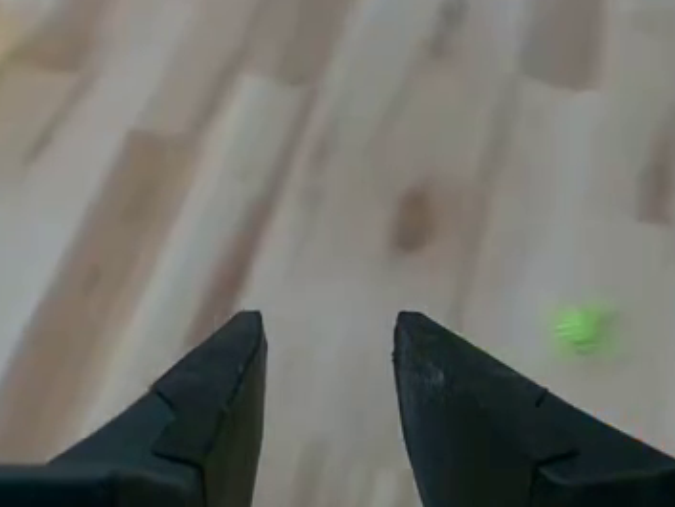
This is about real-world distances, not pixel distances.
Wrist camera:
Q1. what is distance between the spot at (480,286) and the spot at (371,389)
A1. Approx. 6.9 cm.

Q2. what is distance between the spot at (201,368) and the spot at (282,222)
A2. Approx. 21.8 cm.

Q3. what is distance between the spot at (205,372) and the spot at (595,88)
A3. Approx. 31.0 cm.

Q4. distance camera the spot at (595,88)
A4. Approx. 33.0 cm.

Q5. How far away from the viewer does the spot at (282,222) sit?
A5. Approx. 29.5 cm.

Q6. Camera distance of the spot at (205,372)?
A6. Approx. 7.8 cm.

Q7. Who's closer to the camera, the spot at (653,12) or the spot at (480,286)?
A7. The spot at (480,286).

